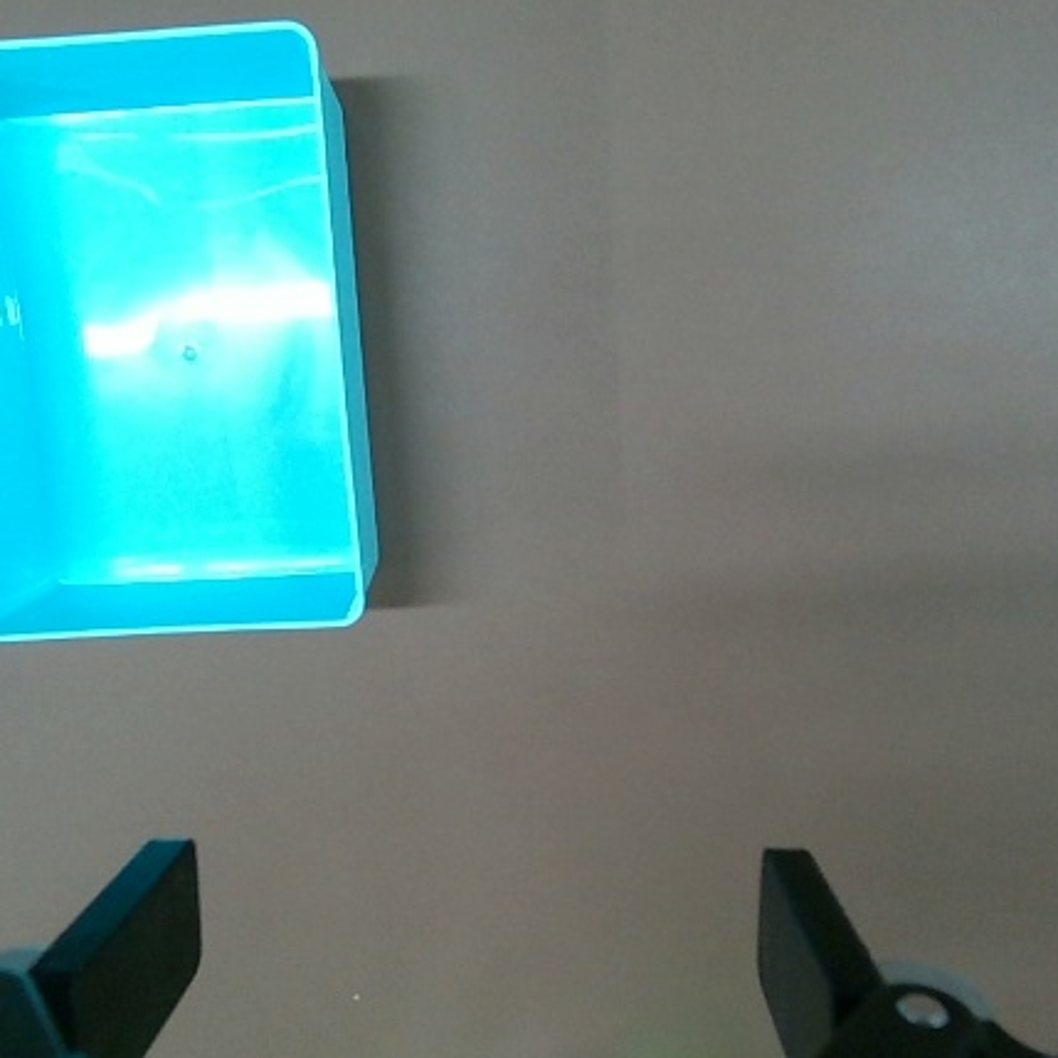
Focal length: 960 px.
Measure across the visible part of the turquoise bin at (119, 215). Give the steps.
Actual size ≈ 32.6 cm
Edge pixels: (96, 36), (145, 633)
Apparent size = √((145 − 96)² + (633 − 36)²) = 599 px
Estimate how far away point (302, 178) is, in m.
0.595
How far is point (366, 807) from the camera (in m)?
0.672
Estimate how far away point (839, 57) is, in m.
0.578
